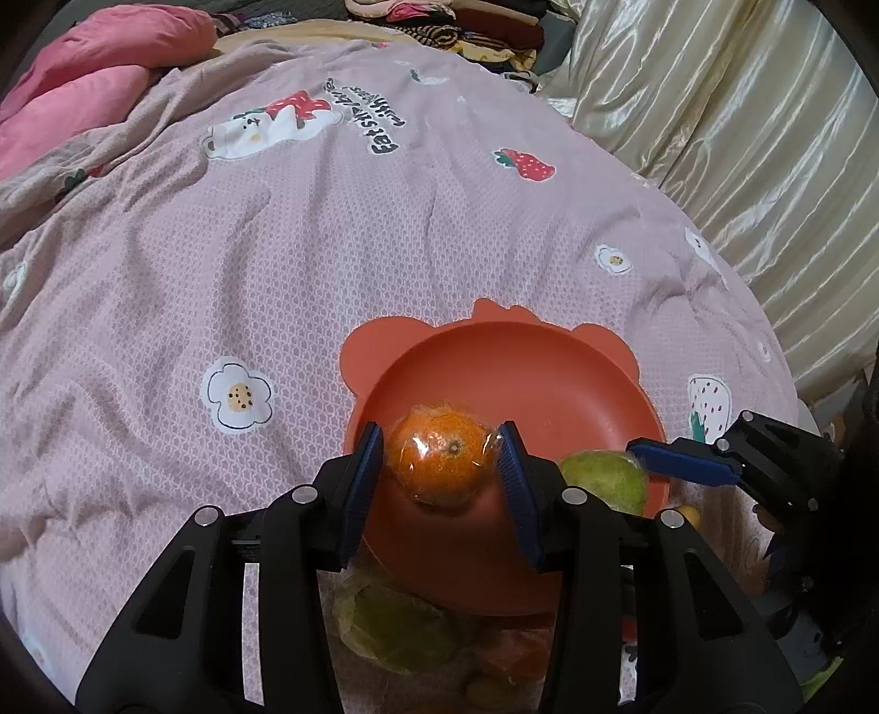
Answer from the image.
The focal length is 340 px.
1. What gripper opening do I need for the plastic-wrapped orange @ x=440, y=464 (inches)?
1.5 inches
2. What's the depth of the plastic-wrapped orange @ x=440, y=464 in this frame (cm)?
10.4 centimeters
